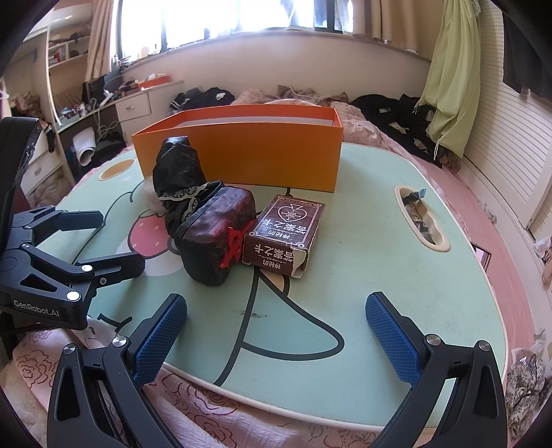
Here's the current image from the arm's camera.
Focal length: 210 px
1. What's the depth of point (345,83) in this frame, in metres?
1.031 m
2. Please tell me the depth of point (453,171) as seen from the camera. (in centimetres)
75.0 cm
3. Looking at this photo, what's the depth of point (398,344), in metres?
0.068 m
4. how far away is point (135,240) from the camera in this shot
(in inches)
6.2 in
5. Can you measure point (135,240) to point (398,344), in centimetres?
20.0 cm
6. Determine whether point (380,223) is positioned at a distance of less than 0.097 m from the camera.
no
